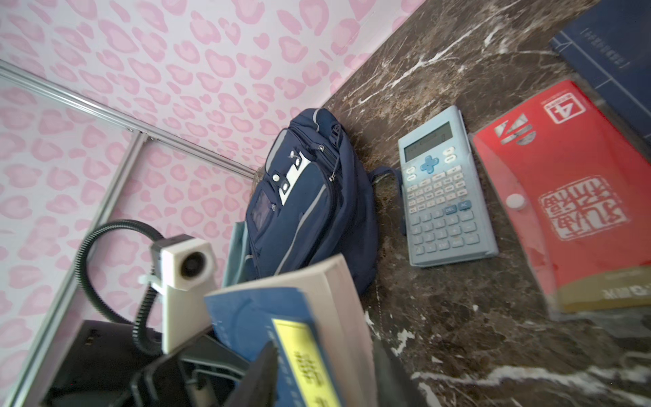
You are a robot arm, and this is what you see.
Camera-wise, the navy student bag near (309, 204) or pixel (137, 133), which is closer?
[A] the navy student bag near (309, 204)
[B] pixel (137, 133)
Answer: A
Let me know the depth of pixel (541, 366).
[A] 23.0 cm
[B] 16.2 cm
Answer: B
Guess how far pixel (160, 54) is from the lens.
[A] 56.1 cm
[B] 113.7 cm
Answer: A
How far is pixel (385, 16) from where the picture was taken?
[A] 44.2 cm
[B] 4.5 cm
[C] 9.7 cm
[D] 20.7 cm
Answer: A
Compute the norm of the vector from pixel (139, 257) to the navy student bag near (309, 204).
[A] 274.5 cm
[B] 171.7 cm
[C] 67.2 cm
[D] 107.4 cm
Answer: C
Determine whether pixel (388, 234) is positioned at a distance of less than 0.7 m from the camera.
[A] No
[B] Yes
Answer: B
